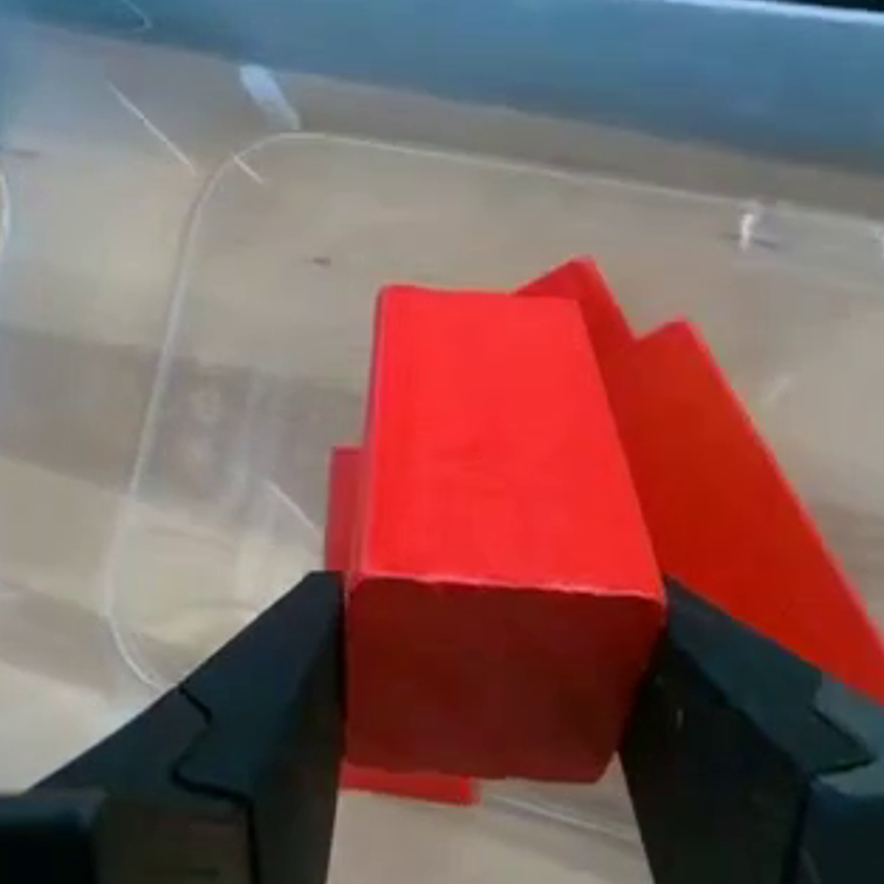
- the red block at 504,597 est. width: 0.03 metres
